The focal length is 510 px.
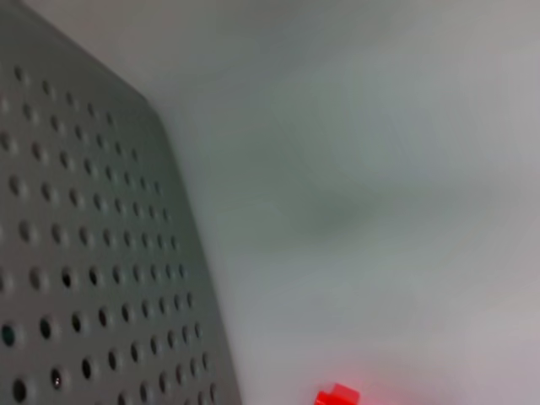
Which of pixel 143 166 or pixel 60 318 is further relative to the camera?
pixel 143 166

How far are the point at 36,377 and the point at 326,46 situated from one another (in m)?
0.158

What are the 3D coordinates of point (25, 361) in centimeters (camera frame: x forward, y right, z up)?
(9.6, -4.4, -2.9)

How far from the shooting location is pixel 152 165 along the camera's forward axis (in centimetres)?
18.0

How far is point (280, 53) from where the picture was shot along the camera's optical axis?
0.209 m

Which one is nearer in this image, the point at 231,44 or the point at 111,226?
the point at 111,226

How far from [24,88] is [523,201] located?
16.1cm

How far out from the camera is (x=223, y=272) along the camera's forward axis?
0.207 meters

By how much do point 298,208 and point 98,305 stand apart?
9.8 centimetres

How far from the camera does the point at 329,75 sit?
0.203m

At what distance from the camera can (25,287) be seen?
0.334ft

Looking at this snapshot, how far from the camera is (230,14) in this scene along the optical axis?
0.216 metres

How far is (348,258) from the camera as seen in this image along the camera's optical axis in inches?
7.69

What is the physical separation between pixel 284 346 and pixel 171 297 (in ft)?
0.199

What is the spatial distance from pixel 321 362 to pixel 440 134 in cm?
9.6

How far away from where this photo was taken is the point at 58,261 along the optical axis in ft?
0.373

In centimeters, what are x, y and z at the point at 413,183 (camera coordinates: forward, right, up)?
(19.2, 5.5, 0.8)

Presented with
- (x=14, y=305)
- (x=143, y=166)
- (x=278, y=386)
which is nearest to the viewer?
(x=14, y=305)

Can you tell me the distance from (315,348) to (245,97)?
0.339ft

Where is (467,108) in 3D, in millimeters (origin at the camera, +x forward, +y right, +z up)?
(189, 74, 36)

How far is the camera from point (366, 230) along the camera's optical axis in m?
0.194

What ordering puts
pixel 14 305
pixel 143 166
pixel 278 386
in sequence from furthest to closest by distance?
pixel 278 386 → pixel 143 166 → pixel 14 305

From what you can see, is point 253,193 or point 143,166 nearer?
point 143,166
